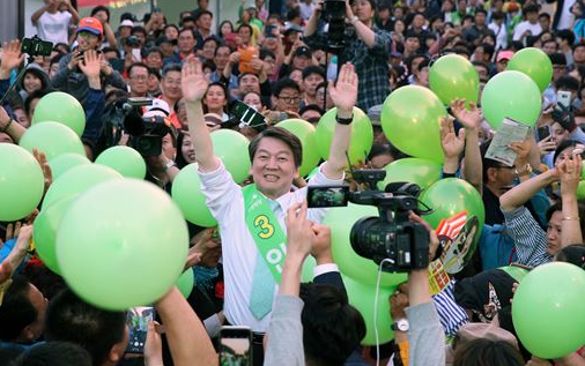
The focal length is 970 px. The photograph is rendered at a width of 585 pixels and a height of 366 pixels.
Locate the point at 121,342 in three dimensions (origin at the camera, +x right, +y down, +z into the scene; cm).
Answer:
(-52, 49, 296)

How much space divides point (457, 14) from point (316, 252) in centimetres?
1867

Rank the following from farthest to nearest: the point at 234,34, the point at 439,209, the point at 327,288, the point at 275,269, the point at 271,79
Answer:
the point at 234,34
the point at 271,79
the point at 439,209
the point at 275,269
the point at 327,288

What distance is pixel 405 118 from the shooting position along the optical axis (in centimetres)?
535

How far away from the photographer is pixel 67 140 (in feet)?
16.8

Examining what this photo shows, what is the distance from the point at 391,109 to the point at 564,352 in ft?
7.48

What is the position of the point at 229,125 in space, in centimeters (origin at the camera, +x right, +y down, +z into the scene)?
(-41, -38, 629)

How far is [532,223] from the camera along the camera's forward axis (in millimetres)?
4893

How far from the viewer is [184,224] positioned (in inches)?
95.4

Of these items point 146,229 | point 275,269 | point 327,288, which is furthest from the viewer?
point 275,269

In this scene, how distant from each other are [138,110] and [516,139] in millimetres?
2061

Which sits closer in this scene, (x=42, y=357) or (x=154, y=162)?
(x=42, y=357)

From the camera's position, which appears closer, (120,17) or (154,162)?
(154,162)

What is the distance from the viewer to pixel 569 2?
59.0 ft

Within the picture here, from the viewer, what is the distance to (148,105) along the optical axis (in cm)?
568

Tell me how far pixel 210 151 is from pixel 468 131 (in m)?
1.84

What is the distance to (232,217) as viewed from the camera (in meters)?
4.01

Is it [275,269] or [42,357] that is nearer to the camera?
[42,357]

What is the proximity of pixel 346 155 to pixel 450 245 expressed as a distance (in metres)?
0.80

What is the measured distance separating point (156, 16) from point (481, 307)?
1076cm

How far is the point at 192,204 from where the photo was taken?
465 cm

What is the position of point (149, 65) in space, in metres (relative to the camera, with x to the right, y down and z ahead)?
(-1.53, -1.26, 10.36)

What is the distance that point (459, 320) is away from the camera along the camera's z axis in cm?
401
